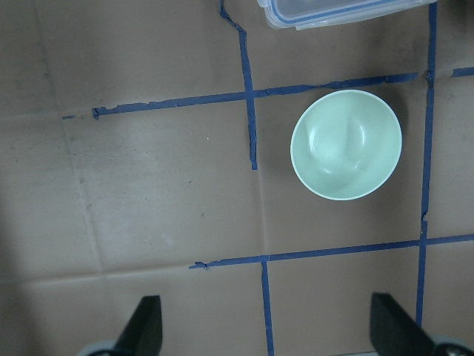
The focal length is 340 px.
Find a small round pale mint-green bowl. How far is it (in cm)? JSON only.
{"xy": [346, 140], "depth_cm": 45.9}
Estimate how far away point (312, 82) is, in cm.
44.4
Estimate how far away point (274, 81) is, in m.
0.443
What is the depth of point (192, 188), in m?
0.479
